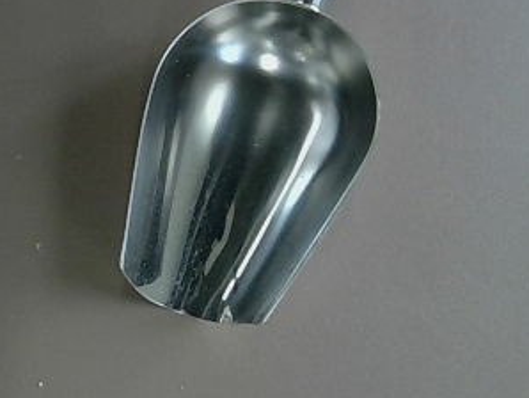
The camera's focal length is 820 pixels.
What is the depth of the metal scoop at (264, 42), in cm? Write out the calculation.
Physical span ≈ 7.8 cm
Edge pixels: (196, 20), (371, 78)
Span in the image = sqrt((371 - 196)^2 + (78 - 20)^2) = 184 px
Depth = focal length * physical span / span in the image = 820 * 7.8 / 184 = 34.8 cm
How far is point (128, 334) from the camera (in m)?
0.383
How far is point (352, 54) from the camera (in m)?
0.345
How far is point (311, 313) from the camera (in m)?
0.386
